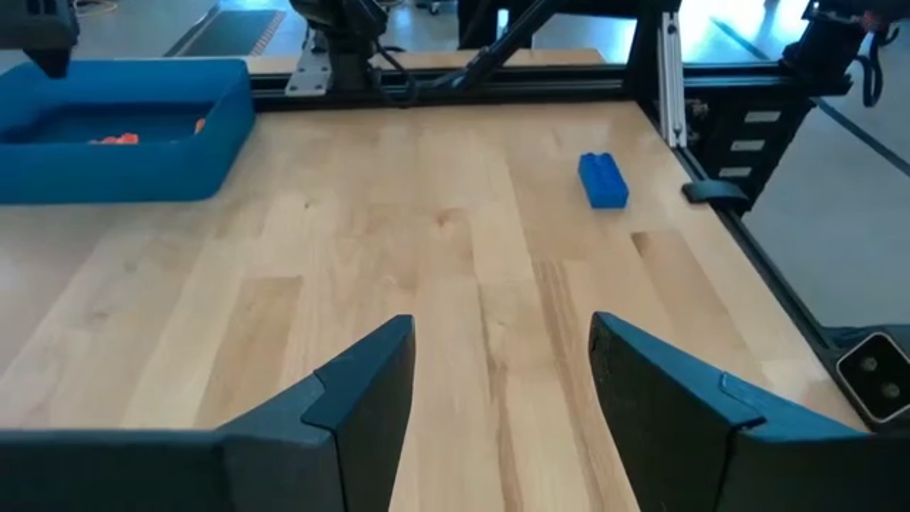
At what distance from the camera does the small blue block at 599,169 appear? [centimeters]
Its depth is about 44.4 centimeters.
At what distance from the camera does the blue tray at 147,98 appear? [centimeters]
Its depth is about 53.3 centimeters.
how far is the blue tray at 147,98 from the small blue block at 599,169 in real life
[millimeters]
Close to 518 millimeters.
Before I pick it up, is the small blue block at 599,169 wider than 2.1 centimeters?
yes
